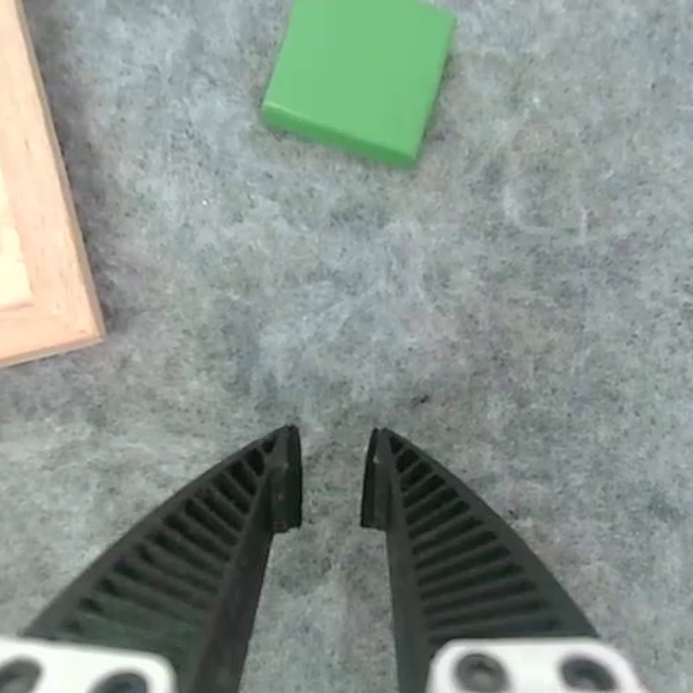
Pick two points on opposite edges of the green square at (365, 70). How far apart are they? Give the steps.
Real size ≈ 3.5 cm
Edges: (282, 45), (436, 93)
Size in the image = √((436 - 282)² + (93 - 45)²) = 161 px
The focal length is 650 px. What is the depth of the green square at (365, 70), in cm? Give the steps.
Depth = focal length · real size / size in the image = 650 · 3.5 / 161 = 14.1 cm
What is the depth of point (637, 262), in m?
0.161
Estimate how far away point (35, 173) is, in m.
0.131
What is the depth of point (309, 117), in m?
0.142
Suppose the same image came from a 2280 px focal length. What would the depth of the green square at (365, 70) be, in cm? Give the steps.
Depth = focal length · real size / size in the image = 2280 · 3.5 / 161 = 49.6 cm
